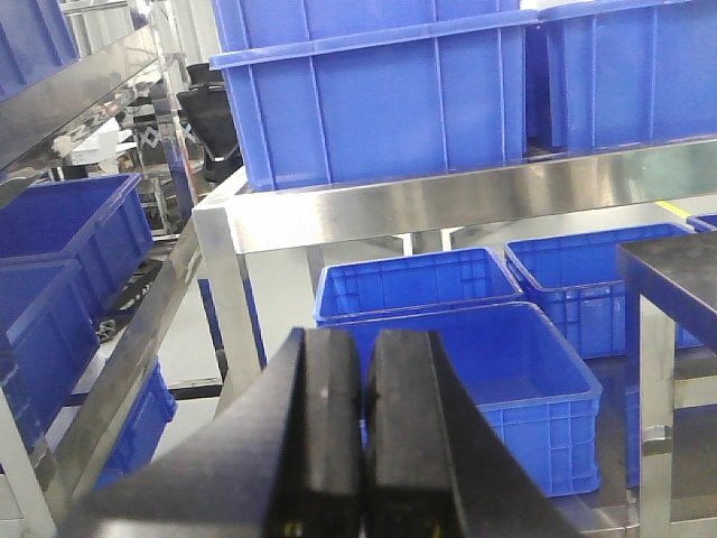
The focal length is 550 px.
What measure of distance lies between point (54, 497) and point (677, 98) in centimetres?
88.9

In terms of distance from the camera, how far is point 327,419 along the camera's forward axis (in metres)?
0.089

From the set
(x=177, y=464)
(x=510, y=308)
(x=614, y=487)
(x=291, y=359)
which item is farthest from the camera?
(x=510, y=308)

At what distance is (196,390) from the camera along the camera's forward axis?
1440 mm

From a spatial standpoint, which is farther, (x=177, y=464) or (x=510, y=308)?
(x=510, y=308)

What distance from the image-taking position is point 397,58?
606mm

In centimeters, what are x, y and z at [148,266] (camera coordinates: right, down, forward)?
(-41.7, 5.0, 116.7)

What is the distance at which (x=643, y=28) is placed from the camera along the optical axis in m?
0.606

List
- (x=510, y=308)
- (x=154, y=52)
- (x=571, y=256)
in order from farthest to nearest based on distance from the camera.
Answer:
(x=571, y=256), (x=154, y=52), (x=510, y=308)

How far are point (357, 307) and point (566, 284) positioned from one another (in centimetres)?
51.4

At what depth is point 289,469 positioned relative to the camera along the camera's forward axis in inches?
2.91

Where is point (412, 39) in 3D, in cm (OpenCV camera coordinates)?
(6.9, -21.2, 58.3)

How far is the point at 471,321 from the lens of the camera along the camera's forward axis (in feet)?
3.464

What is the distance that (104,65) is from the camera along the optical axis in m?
0.955

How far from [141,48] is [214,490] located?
1193 millimetres

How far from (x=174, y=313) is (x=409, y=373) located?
1.071 m

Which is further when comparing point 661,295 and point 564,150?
point 564,150

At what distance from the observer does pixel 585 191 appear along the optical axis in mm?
589

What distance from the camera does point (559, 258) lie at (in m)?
1.354

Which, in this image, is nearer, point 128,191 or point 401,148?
point 401,148

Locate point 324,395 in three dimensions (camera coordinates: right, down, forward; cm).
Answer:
(-0.4, 2.6, 9.4)

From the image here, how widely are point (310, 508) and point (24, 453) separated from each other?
2.387 ft

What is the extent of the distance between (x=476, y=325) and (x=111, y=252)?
0.725 metres
